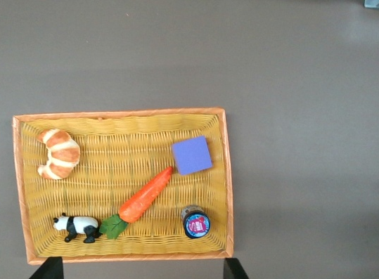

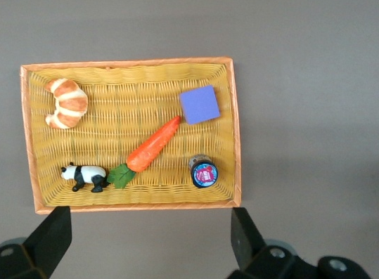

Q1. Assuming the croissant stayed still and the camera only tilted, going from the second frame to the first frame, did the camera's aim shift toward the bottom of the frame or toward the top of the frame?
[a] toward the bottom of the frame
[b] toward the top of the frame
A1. b

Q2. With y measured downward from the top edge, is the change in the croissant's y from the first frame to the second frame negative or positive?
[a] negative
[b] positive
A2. a

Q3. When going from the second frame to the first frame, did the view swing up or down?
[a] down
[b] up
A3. b

